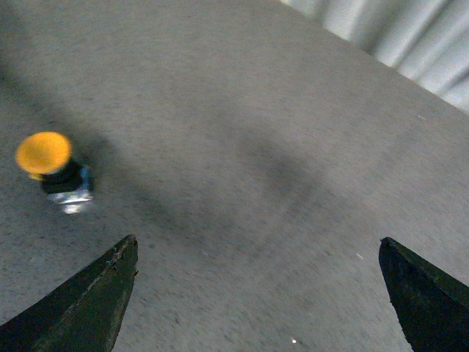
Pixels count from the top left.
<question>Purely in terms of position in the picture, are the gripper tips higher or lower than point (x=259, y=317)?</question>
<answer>Higher.</answer>
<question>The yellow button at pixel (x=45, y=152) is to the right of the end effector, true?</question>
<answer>No.</answer>
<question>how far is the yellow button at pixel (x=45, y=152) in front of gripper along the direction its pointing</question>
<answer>126 millimeters.</answer>
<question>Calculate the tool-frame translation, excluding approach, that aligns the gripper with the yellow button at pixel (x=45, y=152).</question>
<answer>154 millimeters left, then 23 millimeters down.</answer>
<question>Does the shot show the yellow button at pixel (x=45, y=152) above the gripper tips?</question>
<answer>Yes.</answer>
